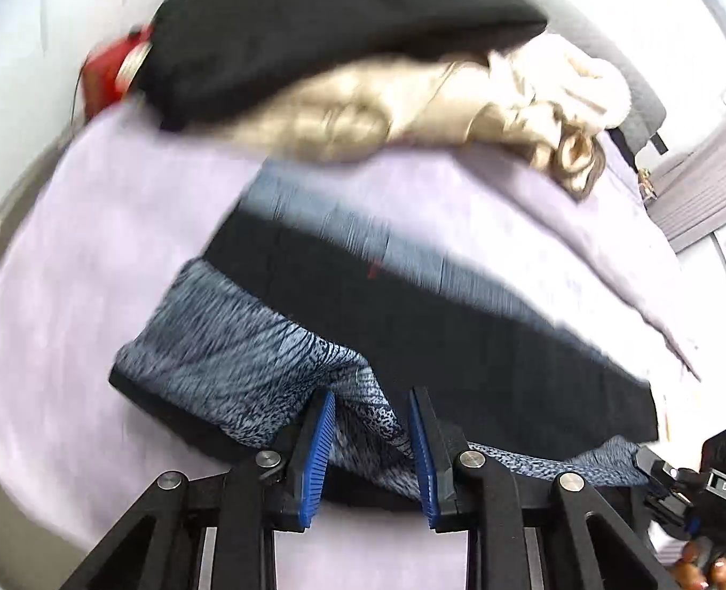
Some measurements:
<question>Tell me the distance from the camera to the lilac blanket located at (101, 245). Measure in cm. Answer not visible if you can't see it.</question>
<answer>19.2 cm.</answer>
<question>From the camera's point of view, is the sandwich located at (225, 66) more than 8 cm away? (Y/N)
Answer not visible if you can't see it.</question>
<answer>not visible</answer>
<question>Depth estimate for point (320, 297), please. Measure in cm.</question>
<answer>24.5 cm.</answer>
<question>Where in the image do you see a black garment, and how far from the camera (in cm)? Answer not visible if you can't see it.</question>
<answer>(314, 26), 20.5 cm</answer>
